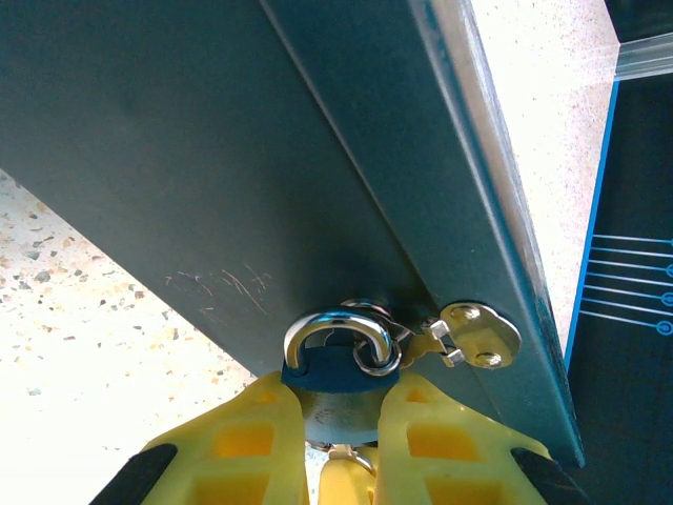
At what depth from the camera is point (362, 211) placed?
63 mm

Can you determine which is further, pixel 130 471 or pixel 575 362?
pixel 575 362

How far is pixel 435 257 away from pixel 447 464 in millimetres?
30

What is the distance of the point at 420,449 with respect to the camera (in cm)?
6.9

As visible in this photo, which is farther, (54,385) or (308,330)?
(54,385)

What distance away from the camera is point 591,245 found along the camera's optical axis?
588 millimetres

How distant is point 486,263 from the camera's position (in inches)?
2.48

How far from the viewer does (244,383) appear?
7.01 inches

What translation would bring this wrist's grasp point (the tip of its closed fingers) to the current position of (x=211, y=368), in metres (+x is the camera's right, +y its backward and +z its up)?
(-0.052, -0.073, -0.013)

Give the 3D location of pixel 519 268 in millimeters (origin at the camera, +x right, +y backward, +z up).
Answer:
(29, -64, -3)

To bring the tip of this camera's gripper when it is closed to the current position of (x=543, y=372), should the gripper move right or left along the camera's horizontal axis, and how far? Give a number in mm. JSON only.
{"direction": "right", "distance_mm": 43}

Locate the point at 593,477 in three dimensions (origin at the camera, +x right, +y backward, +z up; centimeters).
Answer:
(34.0, -53.6, -29.8)

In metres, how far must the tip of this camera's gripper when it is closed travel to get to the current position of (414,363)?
0.02

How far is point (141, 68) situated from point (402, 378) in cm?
7.3

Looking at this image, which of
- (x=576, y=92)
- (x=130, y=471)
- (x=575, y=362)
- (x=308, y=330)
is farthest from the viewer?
(x=575, y=362)

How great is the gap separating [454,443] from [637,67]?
70.4 cm

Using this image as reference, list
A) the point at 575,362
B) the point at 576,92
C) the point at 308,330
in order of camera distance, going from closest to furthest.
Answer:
the point at 308,330, the point at 576,92, the point at 575,362

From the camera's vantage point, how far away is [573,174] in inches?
18.51

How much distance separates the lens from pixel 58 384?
0.13 meters

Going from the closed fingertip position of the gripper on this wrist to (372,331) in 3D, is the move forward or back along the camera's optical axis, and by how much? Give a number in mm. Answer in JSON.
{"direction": "back", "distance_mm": 17}

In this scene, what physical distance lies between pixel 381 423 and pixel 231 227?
4.3 cm

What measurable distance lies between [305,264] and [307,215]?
0.01 m

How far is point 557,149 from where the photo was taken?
0.42 metres

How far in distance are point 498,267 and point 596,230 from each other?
0.63 m

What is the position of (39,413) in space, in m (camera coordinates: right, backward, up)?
(-0.092, -0.125, -0.050)

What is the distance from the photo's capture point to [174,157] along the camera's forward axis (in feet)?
0.20

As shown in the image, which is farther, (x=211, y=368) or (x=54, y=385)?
(x=211, y=368)
